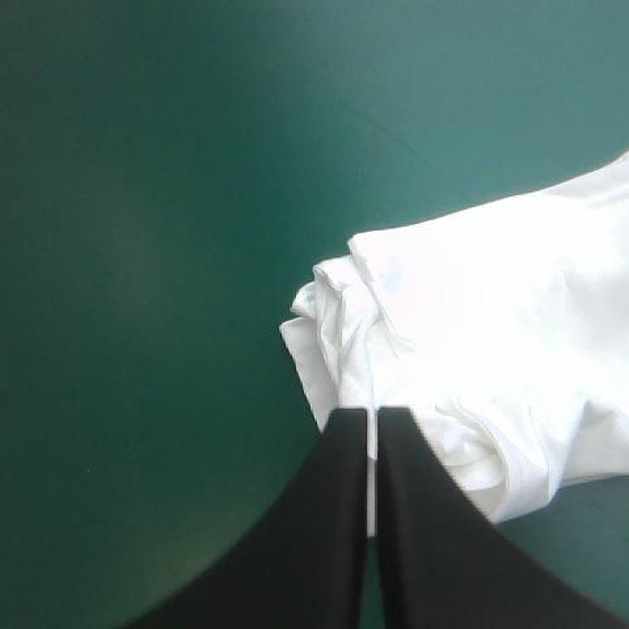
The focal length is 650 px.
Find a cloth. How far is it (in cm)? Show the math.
Location: (577, 330)
Edge pixels: (502, 200), (590, 478)
Span in pixels = √((590 − 502)² + (478 − 200)²) = 292 px
Real span ≈ 16.4 cm
Distance from the camera = focal length × real span ÷ span in pixels = 650 × 16.4 ÷ 292 = 36.5 cm
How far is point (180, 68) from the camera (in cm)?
48.8
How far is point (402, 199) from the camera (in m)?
0.42
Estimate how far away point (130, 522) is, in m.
0.40
